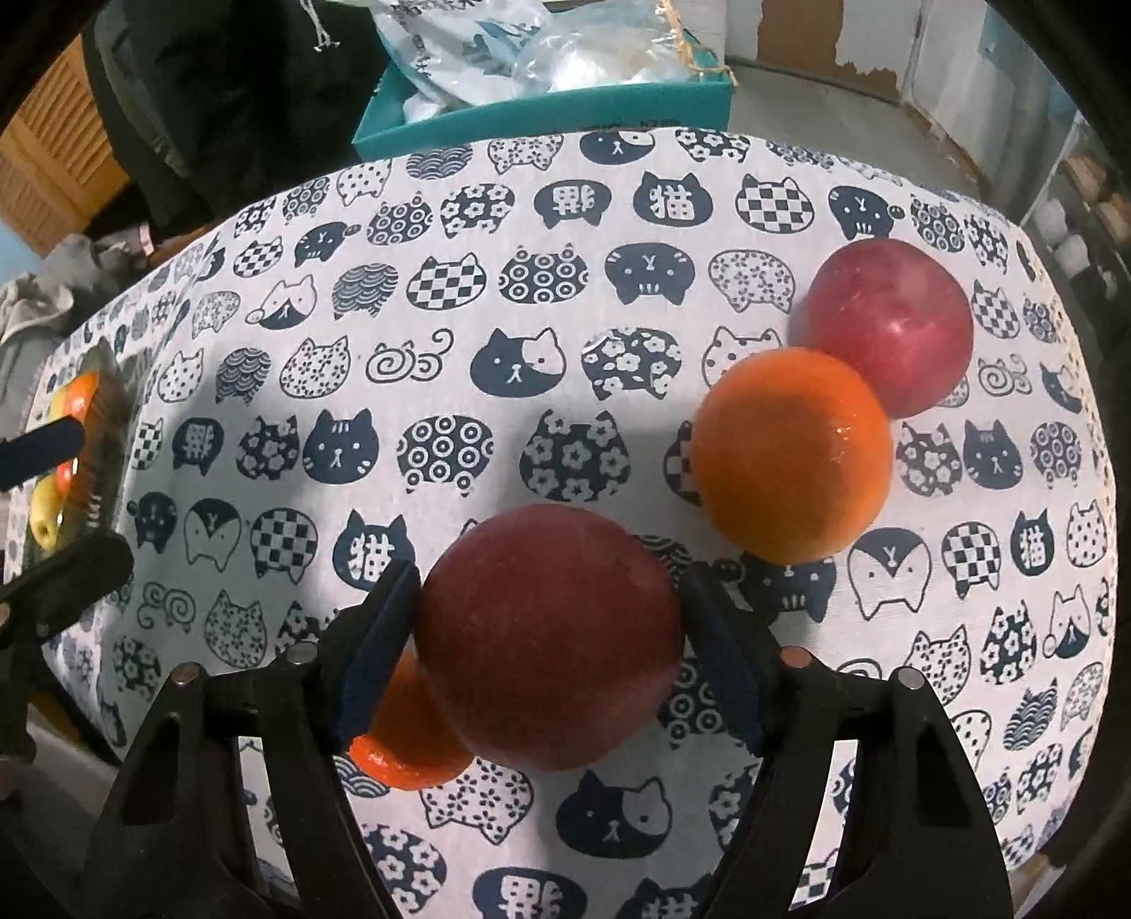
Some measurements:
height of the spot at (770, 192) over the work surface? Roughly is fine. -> ~2 centimeters
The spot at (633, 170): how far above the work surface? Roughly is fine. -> ~2 centimeters
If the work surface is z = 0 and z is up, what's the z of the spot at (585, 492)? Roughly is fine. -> ~0 centimeters
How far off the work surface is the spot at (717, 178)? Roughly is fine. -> ~2 centimeters
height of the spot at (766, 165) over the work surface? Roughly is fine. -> ~3 centimeters
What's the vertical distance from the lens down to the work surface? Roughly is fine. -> ~16 centimeters
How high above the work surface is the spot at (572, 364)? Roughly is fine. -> ~0 centimeters
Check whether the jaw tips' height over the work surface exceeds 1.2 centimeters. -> Yes
